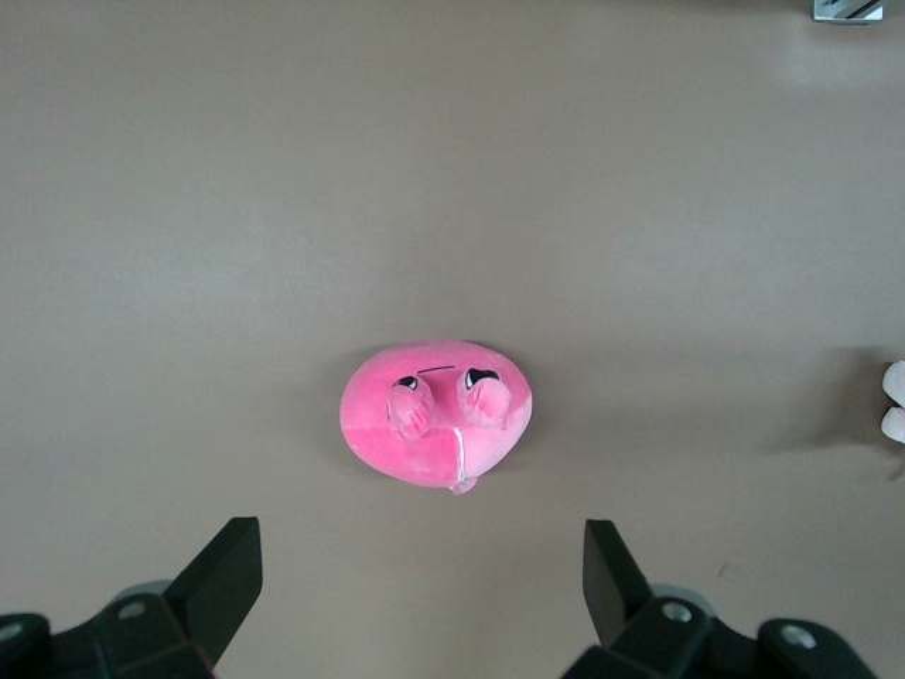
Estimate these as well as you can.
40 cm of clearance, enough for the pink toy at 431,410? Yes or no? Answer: yes
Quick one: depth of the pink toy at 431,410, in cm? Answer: 45.0
